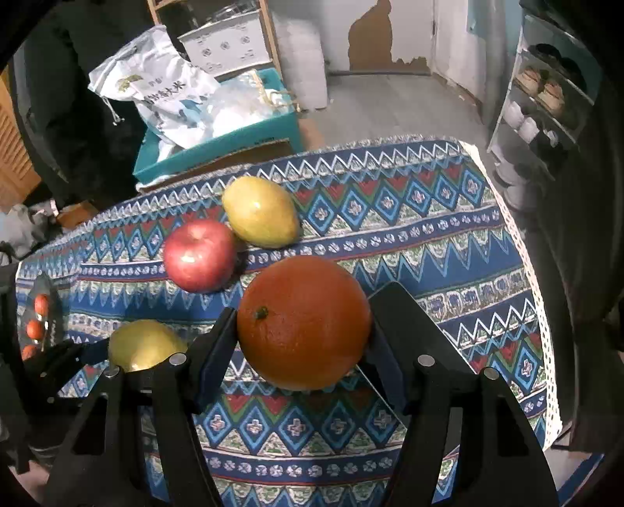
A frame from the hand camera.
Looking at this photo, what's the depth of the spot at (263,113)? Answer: The depth is 0.400 m.
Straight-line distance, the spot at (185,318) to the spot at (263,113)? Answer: I get 0.379 m.
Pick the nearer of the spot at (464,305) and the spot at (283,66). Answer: The spot at (464,305) is closer to the camera.
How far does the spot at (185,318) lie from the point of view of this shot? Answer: Approximately 0.228 m.
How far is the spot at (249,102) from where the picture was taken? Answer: About 0.396 m.
